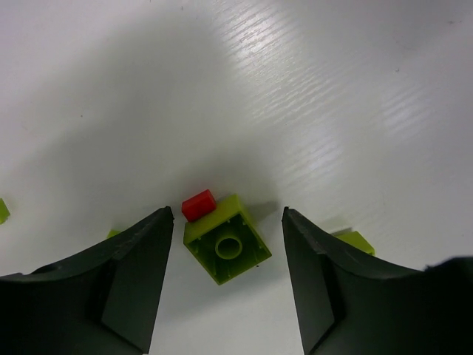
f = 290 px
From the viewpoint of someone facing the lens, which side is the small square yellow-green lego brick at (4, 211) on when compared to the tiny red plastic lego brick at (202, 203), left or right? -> Right.
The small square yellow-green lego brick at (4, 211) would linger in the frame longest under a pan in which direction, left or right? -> Left.
